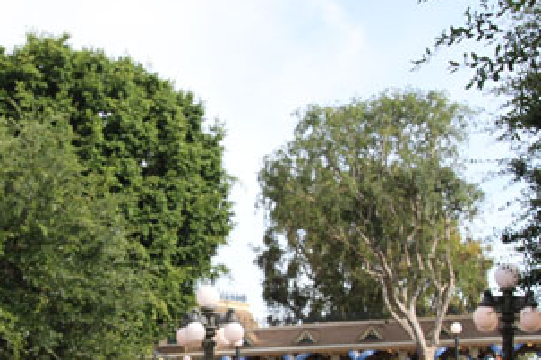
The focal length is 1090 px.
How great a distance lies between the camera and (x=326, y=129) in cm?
4584

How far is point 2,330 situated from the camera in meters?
25.6

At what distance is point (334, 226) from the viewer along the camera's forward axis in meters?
46.0

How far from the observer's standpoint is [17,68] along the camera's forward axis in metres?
32.4

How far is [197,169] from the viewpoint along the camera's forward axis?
35.0m

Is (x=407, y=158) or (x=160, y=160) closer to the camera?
(x=160, y=160)

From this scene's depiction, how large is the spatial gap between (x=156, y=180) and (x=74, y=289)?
6.96 meters

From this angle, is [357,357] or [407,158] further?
[357,357]

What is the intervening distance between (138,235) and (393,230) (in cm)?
1495

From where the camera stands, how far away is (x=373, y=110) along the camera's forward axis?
45271 mm

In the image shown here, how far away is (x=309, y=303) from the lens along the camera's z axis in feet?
205

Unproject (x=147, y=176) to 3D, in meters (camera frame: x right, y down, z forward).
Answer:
(-3.82, -0.12, 33.74)

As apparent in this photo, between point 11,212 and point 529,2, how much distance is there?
65.3 feet

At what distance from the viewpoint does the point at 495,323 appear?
22457 millimetres

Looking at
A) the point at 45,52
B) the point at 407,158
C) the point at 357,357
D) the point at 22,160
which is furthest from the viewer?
the point at 357,357

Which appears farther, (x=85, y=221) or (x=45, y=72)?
(x=45, y=72)

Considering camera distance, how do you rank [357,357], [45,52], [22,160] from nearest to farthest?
[22,160] < [45,52] < [357,357]

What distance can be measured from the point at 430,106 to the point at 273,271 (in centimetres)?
1960

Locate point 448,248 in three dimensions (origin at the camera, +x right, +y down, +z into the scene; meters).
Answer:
(7.35, 2.84, 45.78)

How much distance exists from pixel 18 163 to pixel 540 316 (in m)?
13.1

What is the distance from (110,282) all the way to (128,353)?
9.91 feet

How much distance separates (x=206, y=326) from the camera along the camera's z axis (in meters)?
20.1

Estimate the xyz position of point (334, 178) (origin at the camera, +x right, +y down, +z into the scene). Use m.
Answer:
(2.63, -0.06, 45.71)
